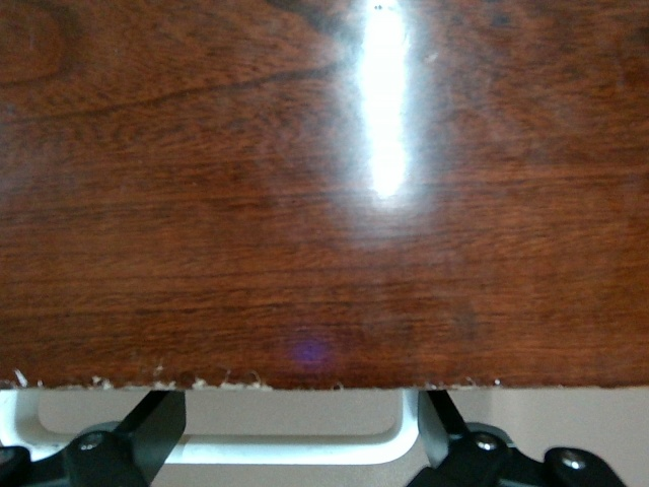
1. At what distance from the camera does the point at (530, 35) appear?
12.0 cm
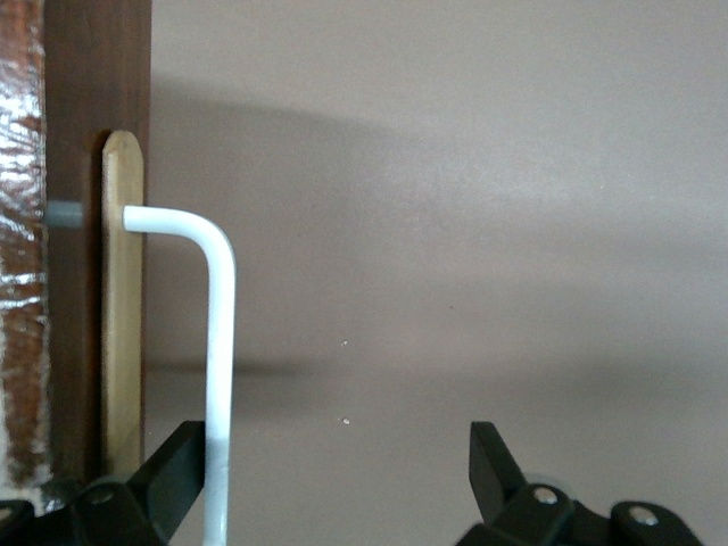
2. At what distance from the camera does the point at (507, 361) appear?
31.5 cm
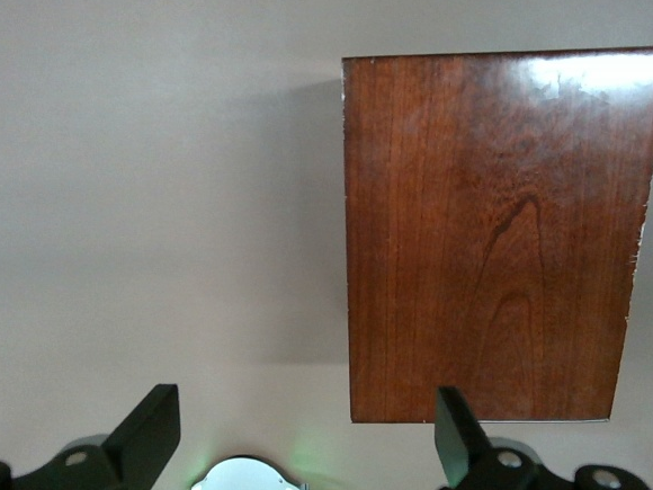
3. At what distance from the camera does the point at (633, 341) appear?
62.1 cm
